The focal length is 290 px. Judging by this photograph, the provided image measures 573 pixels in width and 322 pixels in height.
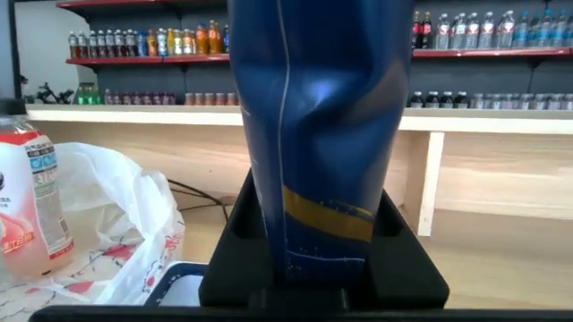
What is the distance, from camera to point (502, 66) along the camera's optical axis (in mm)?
1803

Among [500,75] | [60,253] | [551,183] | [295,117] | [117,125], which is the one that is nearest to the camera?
[295,117]

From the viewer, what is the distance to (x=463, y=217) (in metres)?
0.483

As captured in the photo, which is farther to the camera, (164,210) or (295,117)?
(164,210)

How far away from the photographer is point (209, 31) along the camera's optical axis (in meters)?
2.092

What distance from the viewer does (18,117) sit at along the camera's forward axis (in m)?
0.332

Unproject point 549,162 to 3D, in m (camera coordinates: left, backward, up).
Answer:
(-0.406, -0.447, -0.001)

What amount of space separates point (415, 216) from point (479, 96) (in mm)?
1619

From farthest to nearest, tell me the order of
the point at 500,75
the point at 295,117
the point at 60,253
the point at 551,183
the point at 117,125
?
the point at 500,75 → the point at 117,125 → the point at 551,183 → the point at 60,253 → the point at 295,117

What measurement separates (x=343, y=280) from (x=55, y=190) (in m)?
0.417

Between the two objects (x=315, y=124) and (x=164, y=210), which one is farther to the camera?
(x=164, y=210)

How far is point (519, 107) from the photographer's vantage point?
5.001 feet

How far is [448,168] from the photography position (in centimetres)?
47.9

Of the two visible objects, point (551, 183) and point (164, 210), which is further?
point (551, 183)

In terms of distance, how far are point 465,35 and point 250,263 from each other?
7.075ft

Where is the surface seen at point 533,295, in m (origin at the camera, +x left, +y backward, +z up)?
(-0.272, -0.319, -0.147)

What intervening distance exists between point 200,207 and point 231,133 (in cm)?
15.2

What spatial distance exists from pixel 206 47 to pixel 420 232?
2.065 m

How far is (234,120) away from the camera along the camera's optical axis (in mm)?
449

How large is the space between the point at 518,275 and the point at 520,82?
1992 mm

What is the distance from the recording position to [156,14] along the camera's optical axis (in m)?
2.024

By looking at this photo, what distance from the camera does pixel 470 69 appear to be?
183.2 centimetres

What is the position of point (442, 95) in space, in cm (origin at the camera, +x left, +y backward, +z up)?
(-101.5, -187.6, 42.8)
